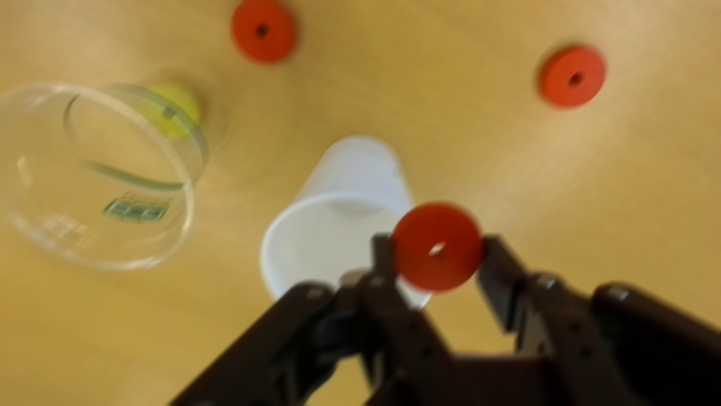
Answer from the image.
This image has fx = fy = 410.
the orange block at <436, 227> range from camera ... 0.160 m
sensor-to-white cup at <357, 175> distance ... 0.209 m
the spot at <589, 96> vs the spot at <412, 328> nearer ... the spot at <412, 328>
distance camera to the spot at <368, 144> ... 0.272 m
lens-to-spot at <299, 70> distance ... 0.266 m
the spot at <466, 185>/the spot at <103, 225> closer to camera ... the spot at <103, 225>
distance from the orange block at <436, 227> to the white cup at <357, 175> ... 0.063 m
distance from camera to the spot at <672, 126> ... 0.274 m
